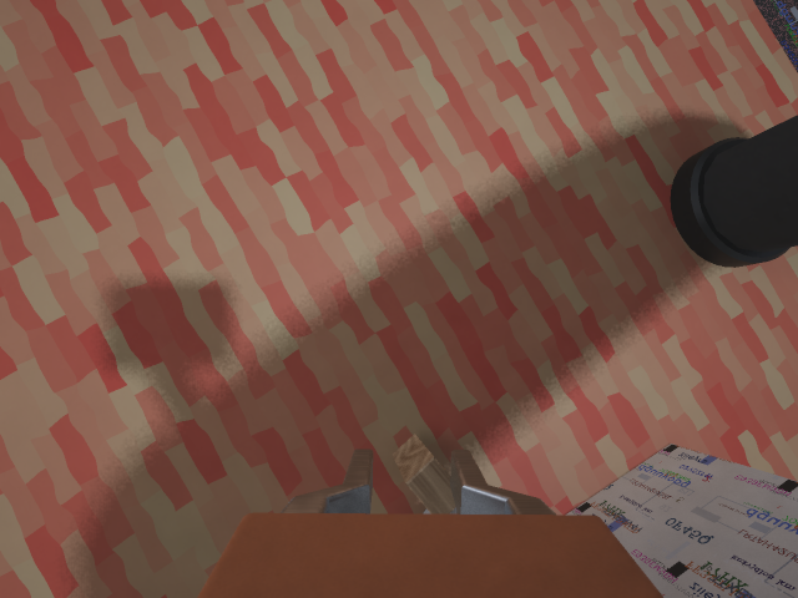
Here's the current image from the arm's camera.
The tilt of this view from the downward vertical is 10°.
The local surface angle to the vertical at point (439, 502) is 90°.
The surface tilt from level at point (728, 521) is 90°.
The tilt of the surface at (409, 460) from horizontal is 90°.
